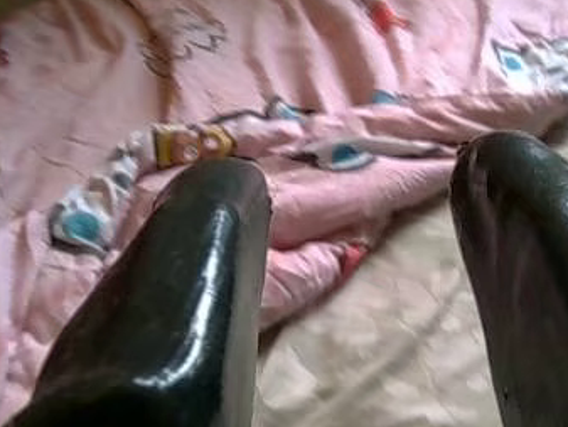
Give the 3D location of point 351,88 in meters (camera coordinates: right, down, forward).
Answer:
(0.071, -0.129, 0.716)

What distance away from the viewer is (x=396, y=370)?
47.3 cm

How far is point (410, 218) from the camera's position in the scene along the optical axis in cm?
59.4

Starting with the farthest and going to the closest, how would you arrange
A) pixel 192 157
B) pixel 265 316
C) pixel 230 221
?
pixel 192 157, pixel 265 316, pixel 230 221

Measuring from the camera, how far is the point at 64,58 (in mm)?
780

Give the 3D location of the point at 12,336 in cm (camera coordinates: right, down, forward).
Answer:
(-17.3, 8.0, 44.7)

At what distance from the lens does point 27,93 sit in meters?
0.719

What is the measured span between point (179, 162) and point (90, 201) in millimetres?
98

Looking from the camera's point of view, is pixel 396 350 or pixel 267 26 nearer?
pixel 396 350

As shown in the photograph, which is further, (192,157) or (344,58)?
(344,58)

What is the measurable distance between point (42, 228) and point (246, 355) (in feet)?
1.544

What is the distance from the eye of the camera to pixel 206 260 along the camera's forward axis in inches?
2.78

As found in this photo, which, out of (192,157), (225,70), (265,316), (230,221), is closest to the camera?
(230,221)

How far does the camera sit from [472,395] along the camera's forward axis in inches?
17.99

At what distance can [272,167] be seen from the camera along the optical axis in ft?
1.971

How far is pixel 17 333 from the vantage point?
45.0 centimetres

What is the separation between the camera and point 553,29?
81.9cm

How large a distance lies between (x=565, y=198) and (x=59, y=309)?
439mm

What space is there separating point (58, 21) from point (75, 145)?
26.6 centimetres

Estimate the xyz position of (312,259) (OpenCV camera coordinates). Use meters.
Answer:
(0.022, 0.035, 0.515)

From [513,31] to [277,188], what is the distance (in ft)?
1.415

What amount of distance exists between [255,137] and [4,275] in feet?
0.813

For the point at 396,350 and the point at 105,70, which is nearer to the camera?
the point at 396,350
